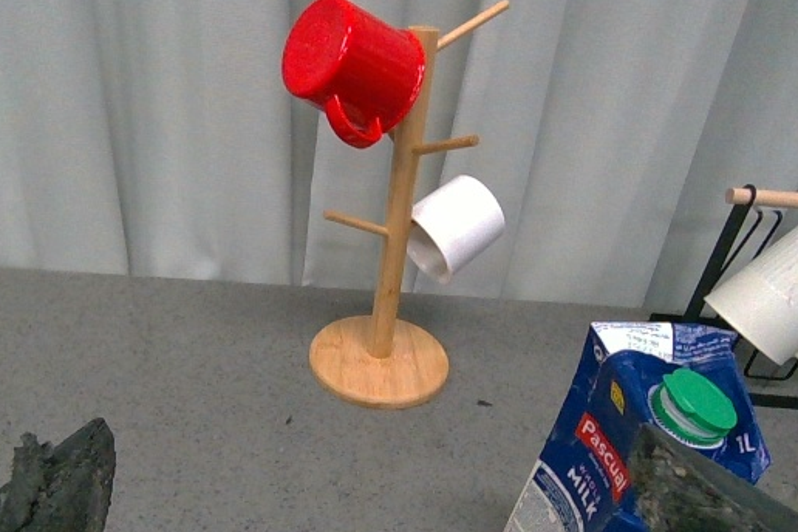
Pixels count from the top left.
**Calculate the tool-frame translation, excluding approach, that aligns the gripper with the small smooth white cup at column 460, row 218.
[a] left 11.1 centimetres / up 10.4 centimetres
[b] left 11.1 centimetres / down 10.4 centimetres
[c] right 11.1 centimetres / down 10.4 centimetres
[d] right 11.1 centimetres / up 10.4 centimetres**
c

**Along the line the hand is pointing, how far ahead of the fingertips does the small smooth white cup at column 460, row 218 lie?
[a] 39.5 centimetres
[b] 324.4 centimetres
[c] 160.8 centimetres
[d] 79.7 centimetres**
a

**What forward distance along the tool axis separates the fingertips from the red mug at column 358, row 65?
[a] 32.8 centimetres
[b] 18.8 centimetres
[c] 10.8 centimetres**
a

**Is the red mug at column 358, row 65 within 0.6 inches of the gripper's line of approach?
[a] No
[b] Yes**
a

